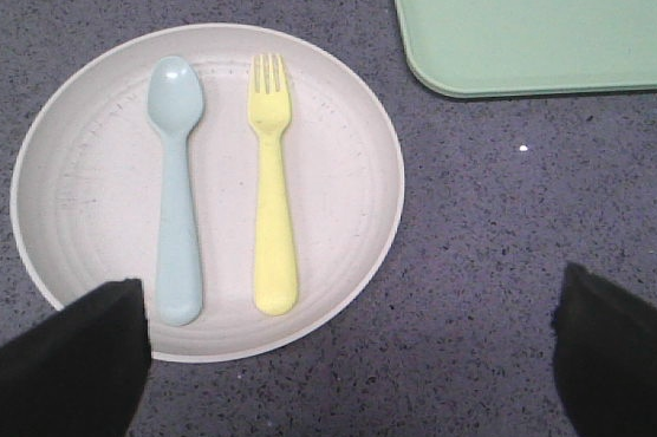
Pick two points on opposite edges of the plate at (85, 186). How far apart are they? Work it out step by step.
True size ≈ 19.7 cm
Opposite edges: (44, 106), (375, 271)
Apparent size = √((375 − 44)² + (271 − 106)²) = 370 px
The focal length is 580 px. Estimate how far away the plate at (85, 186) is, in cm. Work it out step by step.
Distance = focal length × true size ÷ apparent size = 580 × 19.7 ÷ 370 = 30.9 cm
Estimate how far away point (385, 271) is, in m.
0.32
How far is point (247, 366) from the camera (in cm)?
28.7
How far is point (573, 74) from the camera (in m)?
0.39
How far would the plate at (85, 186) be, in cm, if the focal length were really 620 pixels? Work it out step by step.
Distance = focal length × true size ÷ apparent size = 620 × 19.7 ÷ 370 = 33.0 cm
